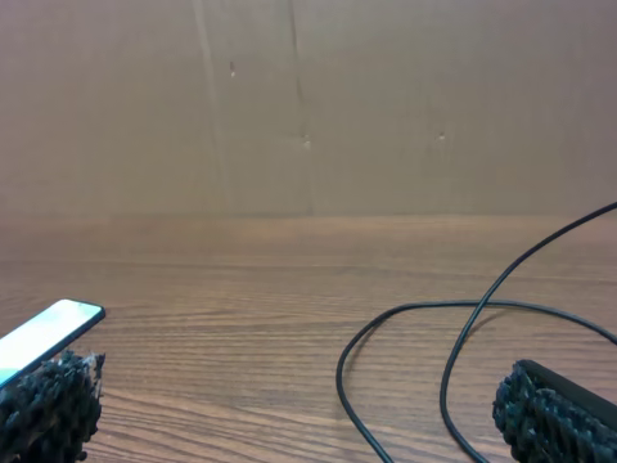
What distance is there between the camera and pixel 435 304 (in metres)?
0.417

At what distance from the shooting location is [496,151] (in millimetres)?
555

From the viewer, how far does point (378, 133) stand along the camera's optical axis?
58.6 centimetres

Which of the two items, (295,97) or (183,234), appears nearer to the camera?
(295,97)

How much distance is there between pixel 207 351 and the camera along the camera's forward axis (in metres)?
0.392

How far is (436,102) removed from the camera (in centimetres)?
55.0

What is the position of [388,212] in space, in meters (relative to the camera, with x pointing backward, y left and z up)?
(-0.628, -0.121, 0.028)

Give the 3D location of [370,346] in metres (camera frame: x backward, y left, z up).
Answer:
(-0.372, -0.056, -0.102)

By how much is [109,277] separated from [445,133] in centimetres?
48.8

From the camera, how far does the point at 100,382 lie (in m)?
0.368

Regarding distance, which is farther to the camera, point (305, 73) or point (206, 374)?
point (305, 73)

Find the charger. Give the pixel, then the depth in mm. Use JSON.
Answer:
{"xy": [460, 340], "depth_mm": 361}

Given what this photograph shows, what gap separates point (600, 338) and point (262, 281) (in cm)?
33.5

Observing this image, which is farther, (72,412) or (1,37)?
(1,37)

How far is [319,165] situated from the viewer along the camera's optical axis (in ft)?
2.059

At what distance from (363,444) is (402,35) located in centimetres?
47.3

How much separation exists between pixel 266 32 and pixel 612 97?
44.3 cm

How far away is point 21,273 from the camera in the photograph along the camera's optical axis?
0.588m
